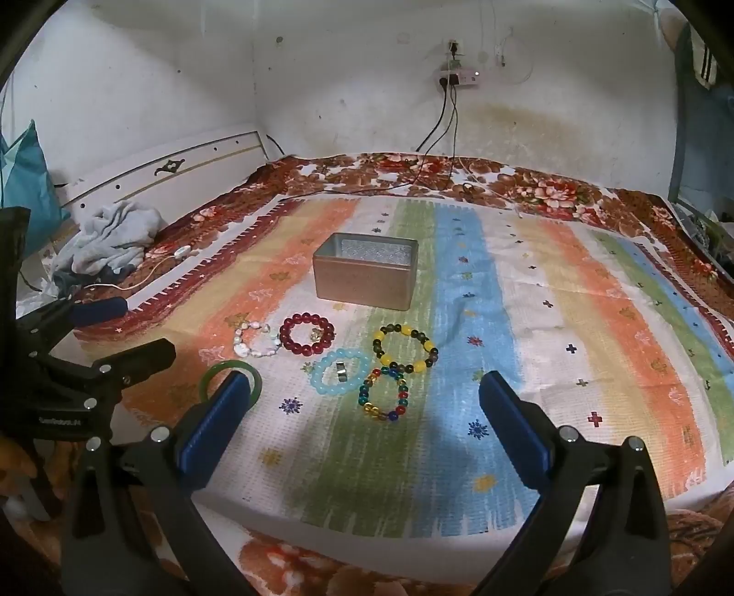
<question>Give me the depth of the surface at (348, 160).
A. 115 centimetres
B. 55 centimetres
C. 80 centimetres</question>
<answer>A</answer>
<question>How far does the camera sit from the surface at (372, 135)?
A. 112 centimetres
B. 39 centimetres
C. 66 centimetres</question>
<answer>A</answer>
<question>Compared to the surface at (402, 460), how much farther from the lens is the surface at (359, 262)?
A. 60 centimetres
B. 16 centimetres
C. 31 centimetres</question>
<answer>B</answer>
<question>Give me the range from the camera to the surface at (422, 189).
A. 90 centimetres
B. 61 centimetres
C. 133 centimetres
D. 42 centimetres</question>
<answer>A</answer>
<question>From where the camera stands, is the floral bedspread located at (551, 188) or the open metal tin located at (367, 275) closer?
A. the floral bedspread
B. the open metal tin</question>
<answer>B</answer>
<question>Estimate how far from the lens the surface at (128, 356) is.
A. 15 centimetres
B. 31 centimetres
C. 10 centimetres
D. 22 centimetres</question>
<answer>C</answer>
